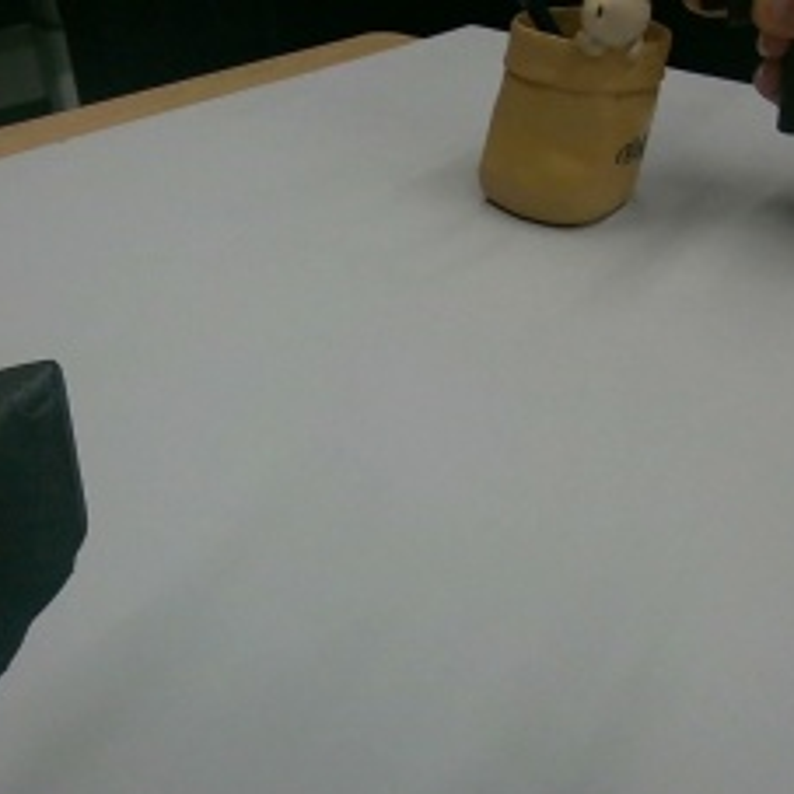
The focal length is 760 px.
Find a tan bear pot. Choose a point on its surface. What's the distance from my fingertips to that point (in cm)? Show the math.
Where the fingertips would meet: pixel (471, 463), depth ≈ 11.2 cm
Tan bear pot: pixel (575, 103), depth ≈ 32.1 cm
Ahead = object depth - fingertip depth = 32.1 - 11.2 = 20.9 cm
Right of the fingertips ≈ 6.4 cm
Down from the fingertips ≈ -14.0 cm
Total distance = √(ahead² + right² + down²) = √(20.9² + 6.4² + (-14.0)²) = 26.0 cm
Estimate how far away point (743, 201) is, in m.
0.396
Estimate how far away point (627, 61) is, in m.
0.310
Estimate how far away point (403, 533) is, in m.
0.204
